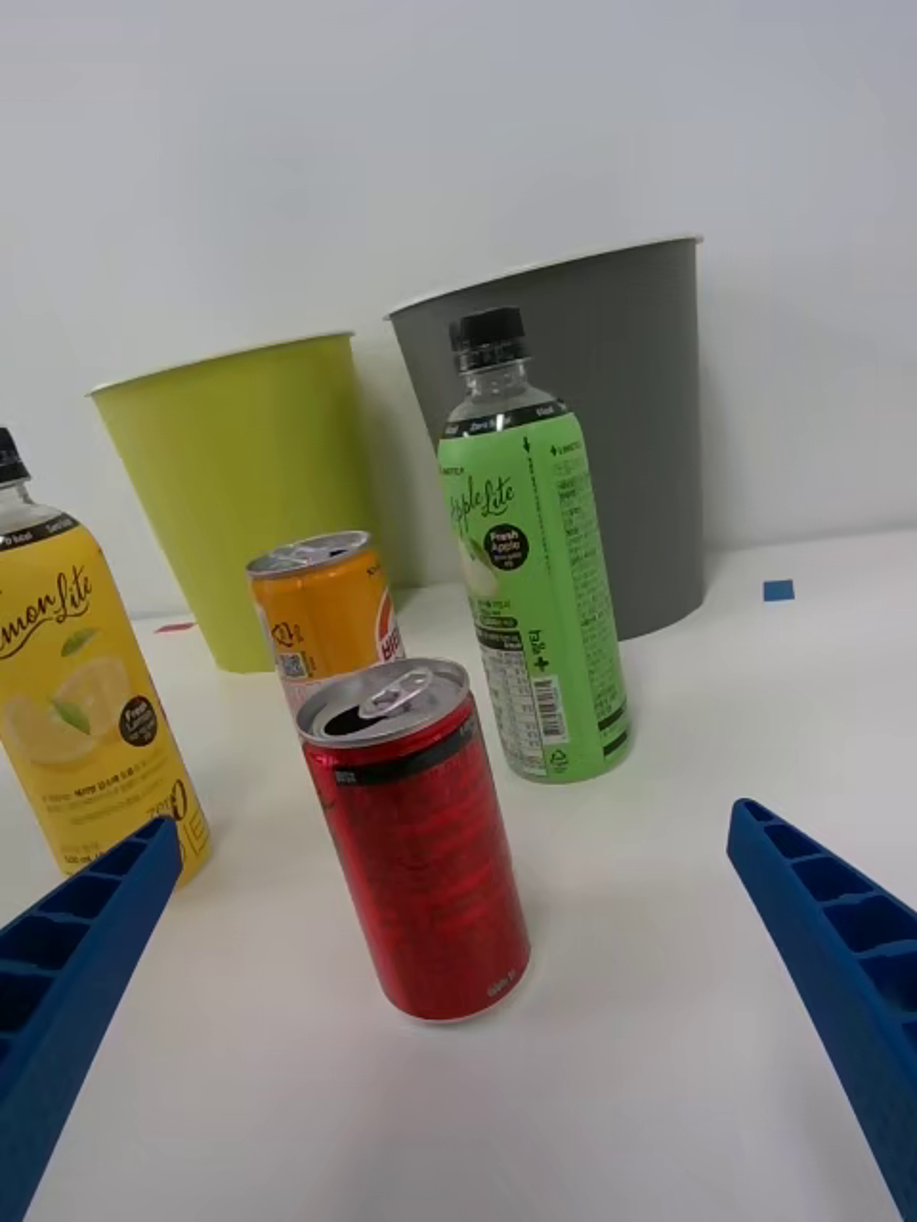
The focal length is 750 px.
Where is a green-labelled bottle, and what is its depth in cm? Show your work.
Location: (516, 485)
Opposite edges: (484, 311), (572, 780)
Size in pixels = sqrt((572 - 484)^2 + (780 - 311)^2) = 477 px
Real size: about 20.6 cm
Depth = focal length * real size / size in pixels = 750 * 20.6 / 477 = 32.4 cm
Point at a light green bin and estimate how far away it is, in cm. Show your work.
Location: (218, 464)
Opposite edges: (157, 534), (367, 482)
Size in pixels = sqrt((367 - 157)^2 + (534 - 482)^2) = 216 px
Real size: about 16.1 cm
Depth = focal length * real size / size in pixels = 750 * 16.1 / 216 = 55.9 cm
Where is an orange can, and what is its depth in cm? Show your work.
Location: (319, 608)
Opposite edges: (268, 637), (391, 595)
Size in pixels = sqrt((391 - 268)^2 + (637 - 595)^2) = 130 px
Real size: about 5.1 cm
Depth = focal length * real size / size in pixels = 750 * 5.1 / 130 = 29.4 cm
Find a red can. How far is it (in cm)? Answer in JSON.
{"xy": [402, 778], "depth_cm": 20.2}
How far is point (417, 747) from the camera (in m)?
0.201
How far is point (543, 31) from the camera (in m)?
0.506
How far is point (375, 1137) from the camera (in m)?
0.206
